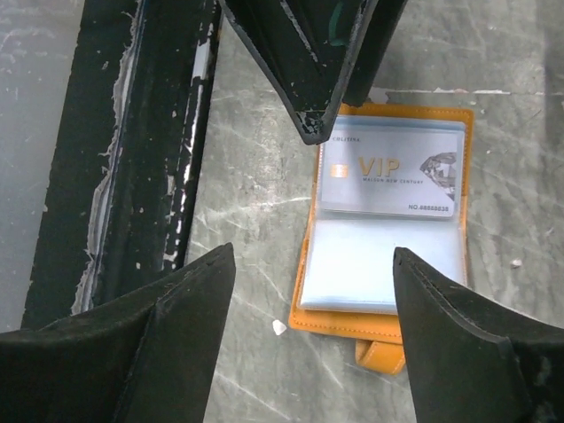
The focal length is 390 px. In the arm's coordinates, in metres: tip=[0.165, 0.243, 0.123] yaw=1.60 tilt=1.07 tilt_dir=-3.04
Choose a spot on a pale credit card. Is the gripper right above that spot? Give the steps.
Pale credit card: at (390, 168)
Where the gripper would land: (338, 266)
Offset right in the image ≈ 0.034 m
Offset up in the image ≈ 0.064 m
Image right, in the arm's axes = (cos(yaw), sin(yaw)) = (cos(1.60), sin(1.60)) = (-0.029, 1.000)
Image up, in the arm's axes = (-sin(yaw), cos(yaw)) = (-1.000, -0.029)
Move = offset right × image right + offset up × image up = 0.034 × (-0.029, 1.000) + 0.064 × (-1.000, -0.029) = (-0.065, 0.032) m
Goal = tip + move = (0.165, 0.243) + (-0.065, 0.032) = (0.100, 0.275) m
Distance to move = √((-0.065)² + 0.032²) = 0.072 m
Lined up (within 0.02 m)? 0.072 ≥ 0.02, so no
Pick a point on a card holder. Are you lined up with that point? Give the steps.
Card holder: at (367, 327)
Where the gripper would land: (338, 266)
Offset right in the image ≈ 0.018 m
Offset up in the image ≈ -0.036 m
Image right, in the arm's axes = (cos(yaw), sin(yaw)) = (cos(1.60), sin(1.60)) = (-0.029, 1.000)
Image up, in the arm's axes = (-sin(yaw), cos(yaw)) = (-1.000, -0.029)
Move = offset right × image right + offset up × image up = 0.018 × (-0.029, 1.000) + (-0.036) × (-1.000, -0.029) = (0.035, 0.019) m
Goal = tip + move = (0.165, 0.243) + (0.035, 0.019) = (0.200, 0.262) m
Distance to move = √(0.035² + 0.019²) = 0.040 m
Lined up (within 0.02 m)? 0.040 ≥ 0.02, so no
